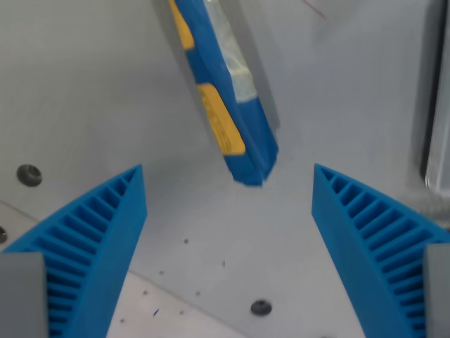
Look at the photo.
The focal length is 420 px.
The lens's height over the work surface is 28.0 centimetres.
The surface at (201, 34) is 3.3 centimetres above the work surface.
